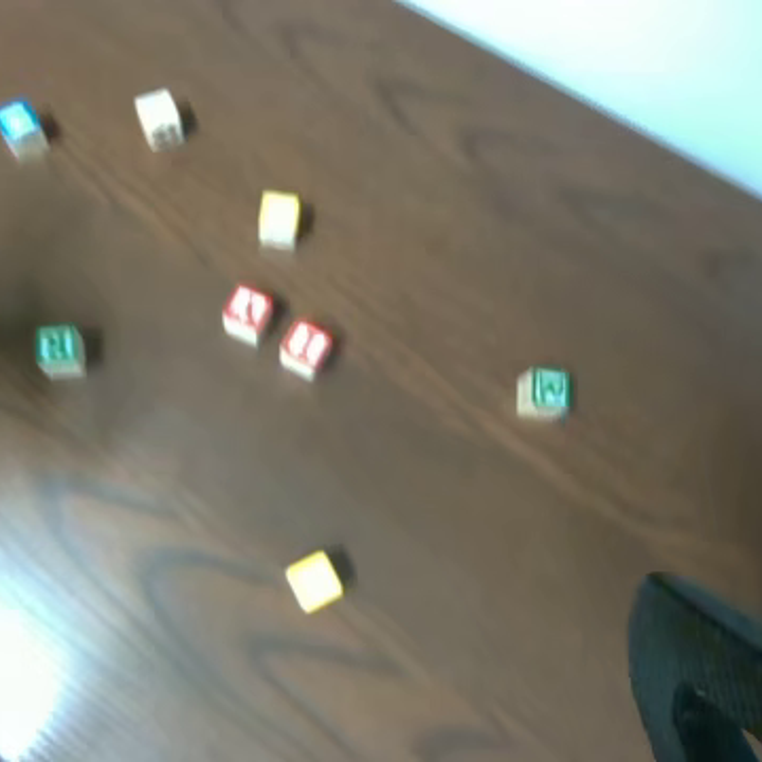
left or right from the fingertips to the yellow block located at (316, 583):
right
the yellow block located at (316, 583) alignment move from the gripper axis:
2 cm to the right / 26 cm down
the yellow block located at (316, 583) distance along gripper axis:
30 cm
